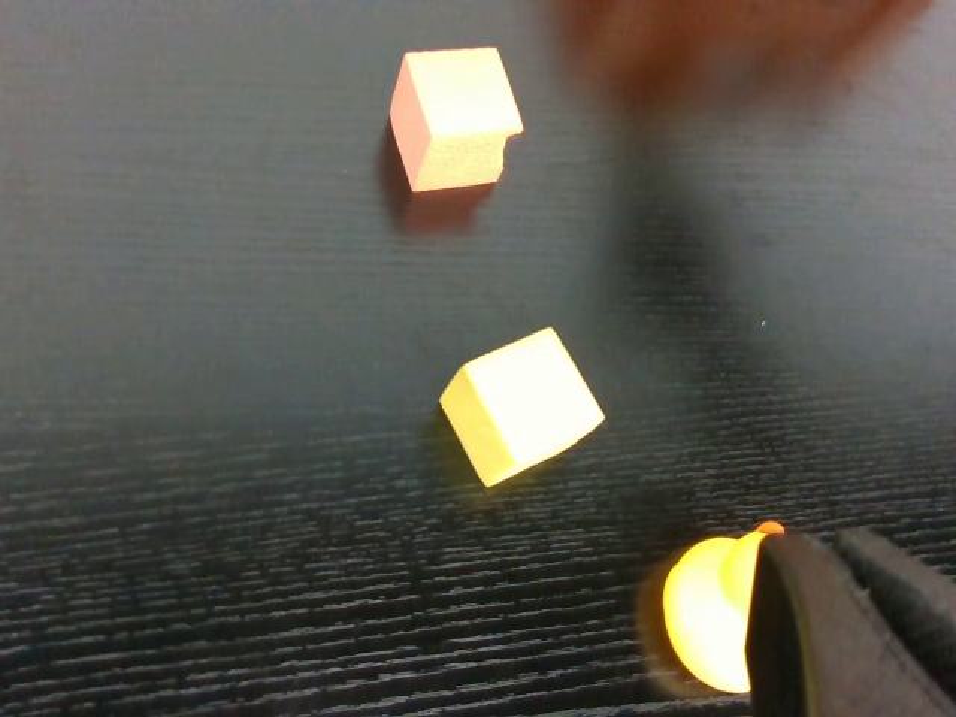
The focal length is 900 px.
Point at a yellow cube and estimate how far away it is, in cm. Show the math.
Position in the image: (523, 405)
Edge pixels: (457, 437), (580, 373)
Size in pixels = sqrt((580 - 457)^2 + (437 - 373)^2) = 139 px
Real size ≈ 5.0 cm
Depth = focal length * real size / size in pixels = 900 * 5.0 / 139 = 32.4 cm
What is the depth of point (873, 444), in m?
0.371
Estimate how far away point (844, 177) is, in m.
0.427
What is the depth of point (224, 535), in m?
0.289
